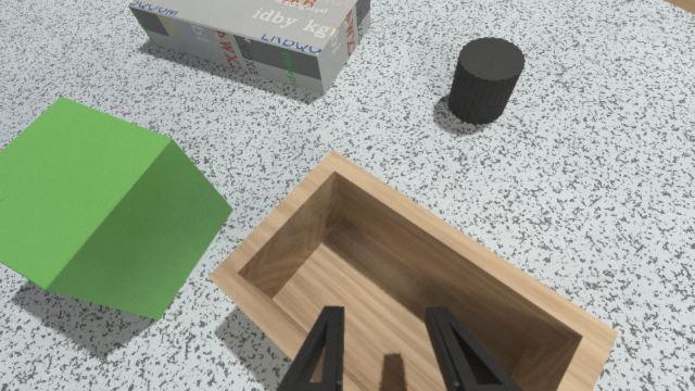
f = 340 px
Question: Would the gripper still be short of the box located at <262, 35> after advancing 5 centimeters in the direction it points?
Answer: yes

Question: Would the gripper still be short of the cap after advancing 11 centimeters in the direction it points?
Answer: no

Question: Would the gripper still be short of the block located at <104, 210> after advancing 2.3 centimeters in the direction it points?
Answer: no

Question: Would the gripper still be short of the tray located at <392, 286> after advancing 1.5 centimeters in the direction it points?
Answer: yes

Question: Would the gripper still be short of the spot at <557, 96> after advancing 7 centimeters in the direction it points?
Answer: yes

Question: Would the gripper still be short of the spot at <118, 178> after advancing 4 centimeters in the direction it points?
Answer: no

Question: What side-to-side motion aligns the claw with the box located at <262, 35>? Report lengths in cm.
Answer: 5.5 to the left

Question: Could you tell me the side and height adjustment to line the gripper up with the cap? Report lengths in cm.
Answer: 4.8 to the right and 6.7 up

